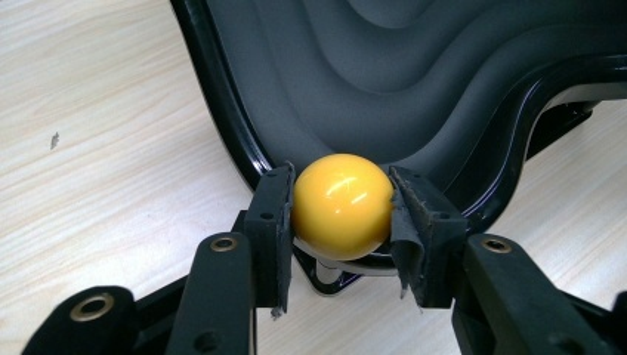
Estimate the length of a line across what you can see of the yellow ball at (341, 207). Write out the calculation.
Actual span ≈ 3.2 cm
Opposite edges: (337, 260), (346, 153)
Apparent span = √((346 − 337)² + (260 − 153)²) = 107 px
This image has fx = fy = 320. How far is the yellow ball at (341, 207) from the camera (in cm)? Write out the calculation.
Distance = focal length × actual span / apparent span = 320 × 3.2 / 107 = 9.6 cm
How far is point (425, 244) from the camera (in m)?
0.08
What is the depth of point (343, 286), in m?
0.21
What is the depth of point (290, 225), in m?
0.09
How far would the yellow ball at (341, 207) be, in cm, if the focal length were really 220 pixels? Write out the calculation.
Distance = focal length × actual span / apparent span = 220 × 3.2 / 107 = 6.6 cm
